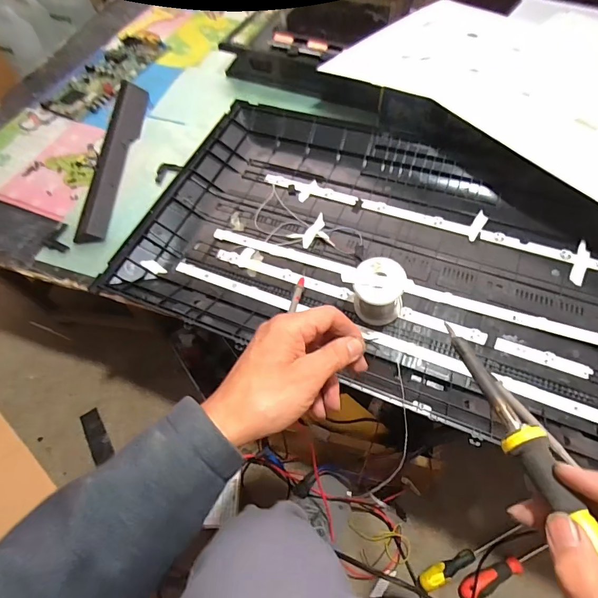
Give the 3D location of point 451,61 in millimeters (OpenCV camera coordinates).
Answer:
(253, -392, 654)

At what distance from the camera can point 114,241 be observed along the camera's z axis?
1.989ft

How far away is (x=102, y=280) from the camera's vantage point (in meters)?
0.531

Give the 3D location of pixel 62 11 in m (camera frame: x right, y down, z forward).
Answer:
(-0.718, -0.873, 1.200)

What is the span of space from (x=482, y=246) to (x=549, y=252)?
3.33 inches

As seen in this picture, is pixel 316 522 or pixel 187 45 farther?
pixel 187 45

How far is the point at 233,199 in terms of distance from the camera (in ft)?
2.091

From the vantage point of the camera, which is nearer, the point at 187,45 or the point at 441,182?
the point at 441,182

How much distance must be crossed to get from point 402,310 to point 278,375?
283 mm

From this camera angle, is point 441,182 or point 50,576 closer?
point 50,576

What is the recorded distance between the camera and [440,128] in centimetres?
66.0

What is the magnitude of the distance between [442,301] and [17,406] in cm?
80.8

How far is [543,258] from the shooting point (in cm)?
53.5

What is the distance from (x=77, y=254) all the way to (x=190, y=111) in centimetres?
35.9

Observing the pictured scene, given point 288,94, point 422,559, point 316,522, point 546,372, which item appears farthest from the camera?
point 288,94

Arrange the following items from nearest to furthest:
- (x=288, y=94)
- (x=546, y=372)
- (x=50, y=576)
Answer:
(x=50, y=576), (x=546, y=372), (x=288, y=94)

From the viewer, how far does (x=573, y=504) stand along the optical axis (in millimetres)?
226

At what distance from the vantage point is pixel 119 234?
0.609 meters

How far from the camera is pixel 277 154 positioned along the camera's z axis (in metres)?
0.674

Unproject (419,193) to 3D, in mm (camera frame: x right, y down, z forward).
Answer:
(185, -163, 608)

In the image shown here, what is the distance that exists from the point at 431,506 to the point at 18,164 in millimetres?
922

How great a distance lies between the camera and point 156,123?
739mm

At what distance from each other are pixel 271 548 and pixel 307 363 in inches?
4.61
